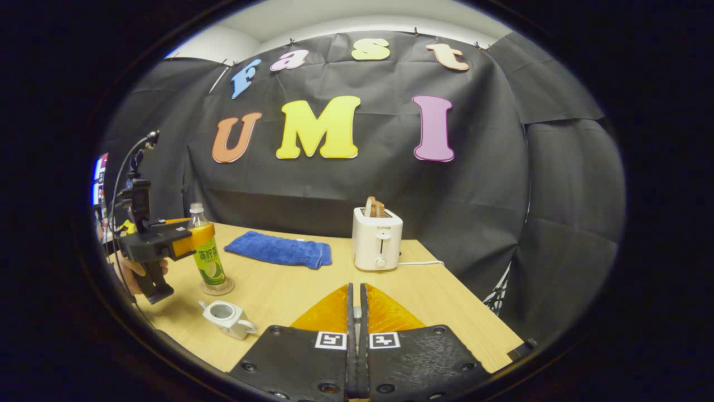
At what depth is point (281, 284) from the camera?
1.299 ft

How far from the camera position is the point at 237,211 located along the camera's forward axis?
2.667 feet

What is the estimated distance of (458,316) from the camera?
26.5cm

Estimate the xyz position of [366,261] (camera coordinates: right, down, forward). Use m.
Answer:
(0.037, 0.134, 0.488)

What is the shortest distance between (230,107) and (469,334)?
57.33 inches

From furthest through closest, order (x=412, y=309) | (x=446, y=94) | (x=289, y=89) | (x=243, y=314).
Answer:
(x=289, y=89), (x=446, y=94), (x=412, y=309), (x=243, y=314)

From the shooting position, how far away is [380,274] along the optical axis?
18.66 inches

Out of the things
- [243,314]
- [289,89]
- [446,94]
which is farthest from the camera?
[289,89]

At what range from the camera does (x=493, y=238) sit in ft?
1.872

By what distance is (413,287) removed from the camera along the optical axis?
397mm

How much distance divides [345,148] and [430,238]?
1.717 feet

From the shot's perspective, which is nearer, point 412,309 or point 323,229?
point 412,309

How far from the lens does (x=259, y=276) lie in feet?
1.368

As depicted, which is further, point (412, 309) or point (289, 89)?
point (289, 89)

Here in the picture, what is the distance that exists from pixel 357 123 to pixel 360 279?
61.7cm

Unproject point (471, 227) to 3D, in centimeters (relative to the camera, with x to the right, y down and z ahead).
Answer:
(45.5, 4.1, 60.6)

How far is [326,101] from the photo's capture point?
2.059 ft

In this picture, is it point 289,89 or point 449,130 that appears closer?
point 449,130

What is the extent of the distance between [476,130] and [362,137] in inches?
17.76

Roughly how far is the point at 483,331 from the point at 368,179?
637 mm

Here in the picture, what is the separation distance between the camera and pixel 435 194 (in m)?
0.633

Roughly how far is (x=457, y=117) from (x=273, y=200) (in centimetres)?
84.8

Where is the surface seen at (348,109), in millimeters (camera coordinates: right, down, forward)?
(-20, -494, 617)
